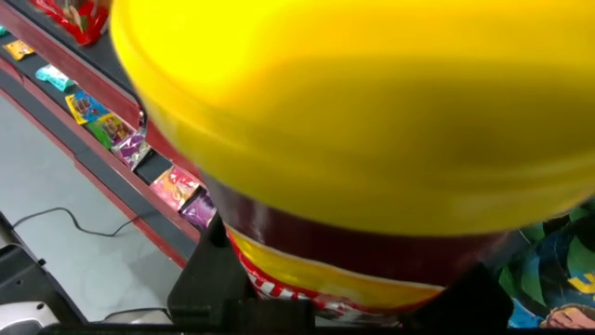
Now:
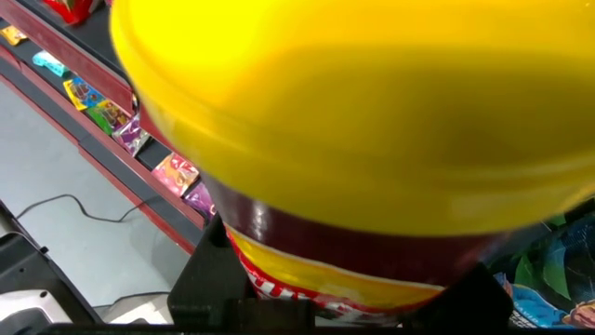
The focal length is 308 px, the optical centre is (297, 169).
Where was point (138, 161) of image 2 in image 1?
[137, 175]
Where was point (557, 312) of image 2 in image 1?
[535, 318]
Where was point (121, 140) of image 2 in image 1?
[120, 155]
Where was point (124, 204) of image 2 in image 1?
[118, 218]
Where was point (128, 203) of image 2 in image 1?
[123, 217]
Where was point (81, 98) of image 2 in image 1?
[82, 112]
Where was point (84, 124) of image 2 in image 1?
[83, 137]
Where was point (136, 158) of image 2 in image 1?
[134, 172]
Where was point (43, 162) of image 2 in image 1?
[38, 175]
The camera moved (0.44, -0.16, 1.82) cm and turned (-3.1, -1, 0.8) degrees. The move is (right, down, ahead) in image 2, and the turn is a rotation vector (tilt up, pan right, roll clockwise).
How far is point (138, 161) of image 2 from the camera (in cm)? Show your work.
In image 1: (137, 175)
Lens distortion: small
Without the rotation = (137, 175) rotated by (3.1, 1, -0.8) degrees = (144, 161)
Disparity in x = 144 − 138 = 6 px, too small to triangulate
Depth ≈ 80.3 cm
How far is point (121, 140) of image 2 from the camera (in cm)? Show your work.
In image 1: (120, 155)
Lens distortion: small
Without the rotation = (120, 155) rotated by (3.1, 1, -0.8) degrees = (126, 141)
Disparity in x = 126 − 121 = 5 px, too small to triangulate
Depth ≈ 81.8 cm
